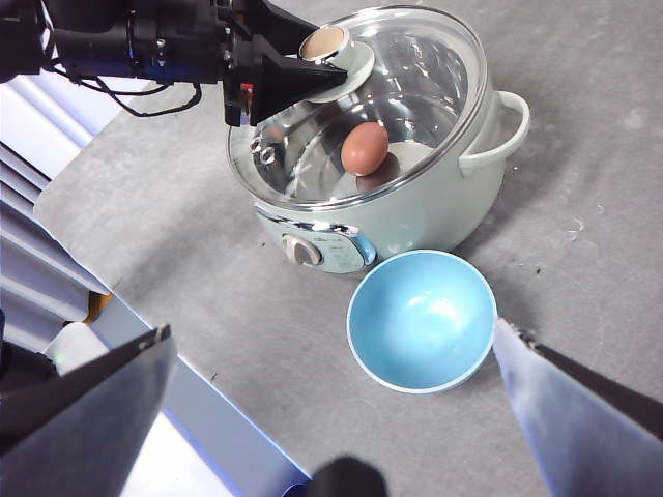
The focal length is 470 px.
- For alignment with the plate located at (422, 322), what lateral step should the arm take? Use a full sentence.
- Taken left-right from the claw, the plate located at (422, 322) is located 7.3 cm right.
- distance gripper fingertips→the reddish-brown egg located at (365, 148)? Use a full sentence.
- Measured from the fingertips, the reddish-brown egg located at (365, 148) is 33.3 cm away.
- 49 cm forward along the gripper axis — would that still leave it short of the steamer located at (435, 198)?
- No
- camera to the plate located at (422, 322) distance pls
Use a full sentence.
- The picture puts the plate located at (422, 322) at a depth of 41.1 cm.
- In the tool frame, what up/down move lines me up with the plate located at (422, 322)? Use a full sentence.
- The gripper's vertical error to the plate located at (422, 322), expressed in its own frame, is 13.8 cm down.
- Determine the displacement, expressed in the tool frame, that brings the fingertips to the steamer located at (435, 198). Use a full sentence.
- The TCP reaches the steamer located at (435, 198) after a tool-frame translation of 7.5 cm right, 2.4 cm down and 23.8 cm forward.
